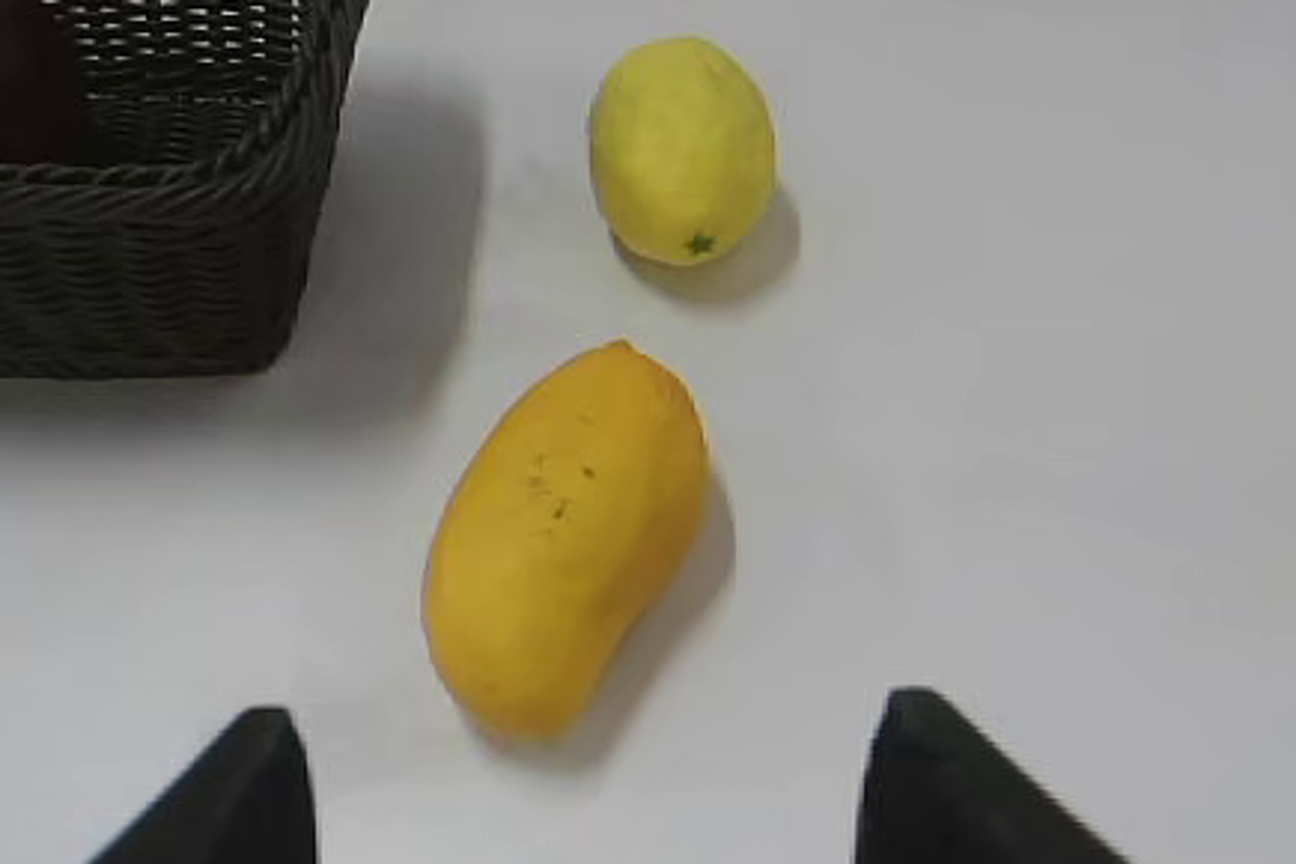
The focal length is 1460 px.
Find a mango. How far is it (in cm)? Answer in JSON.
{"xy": [564, 534], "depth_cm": 36.3}
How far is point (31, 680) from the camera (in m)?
0.40
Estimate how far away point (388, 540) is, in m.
0.42
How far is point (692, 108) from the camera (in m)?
0.45
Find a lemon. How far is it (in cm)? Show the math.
Location: (686, 147)
Endpoints: (683, 37), (683, 269)
Apparent span = 269 − 37 = 232 px
True span ≈ 7.3 cm
Depth = focal length × true span ÷ apparent span = 1460 × 7.3 ÷ 232 = 45.9 cm
